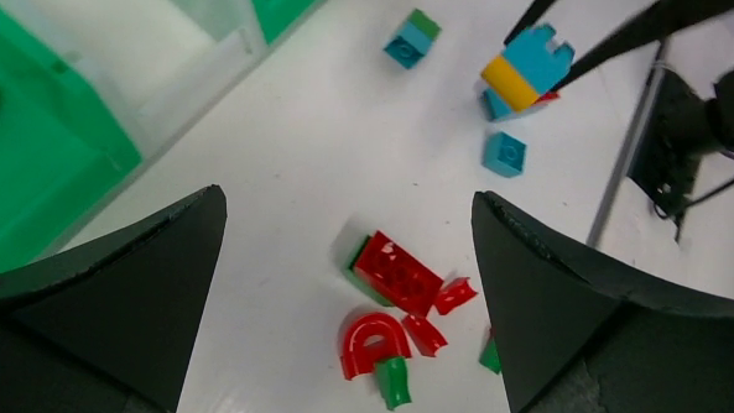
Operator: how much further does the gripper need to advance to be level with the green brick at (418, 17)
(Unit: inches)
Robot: Looks like 11.2 inches.
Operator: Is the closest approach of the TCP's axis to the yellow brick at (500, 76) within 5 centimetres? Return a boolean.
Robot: false
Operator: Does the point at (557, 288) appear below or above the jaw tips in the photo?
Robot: In the photo, the point at (557, 288) is below the jaw tips.
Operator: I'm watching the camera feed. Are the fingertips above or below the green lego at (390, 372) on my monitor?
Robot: In the image, the fingertips are above the green lego at (390, 372).
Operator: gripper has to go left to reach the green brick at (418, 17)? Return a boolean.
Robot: false
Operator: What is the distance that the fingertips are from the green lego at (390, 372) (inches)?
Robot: 8.8 inches, roughly.
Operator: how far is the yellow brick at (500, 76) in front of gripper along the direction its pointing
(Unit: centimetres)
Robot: Around 11.3 centimetres forward.
